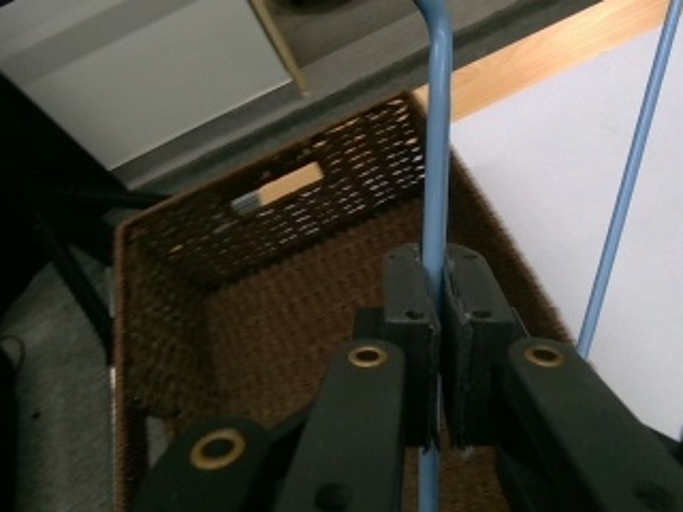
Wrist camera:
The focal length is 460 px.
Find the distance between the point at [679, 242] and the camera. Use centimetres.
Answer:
~34 centimetres
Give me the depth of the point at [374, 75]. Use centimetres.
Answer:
~150 centimetres
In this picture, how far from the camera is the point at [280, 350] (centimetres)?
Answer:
~41 centimetres
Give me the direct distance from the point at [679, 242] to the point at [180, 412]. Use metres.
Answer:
~0.40 metres
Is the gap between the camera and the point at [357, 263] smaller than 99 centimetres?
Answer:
yes
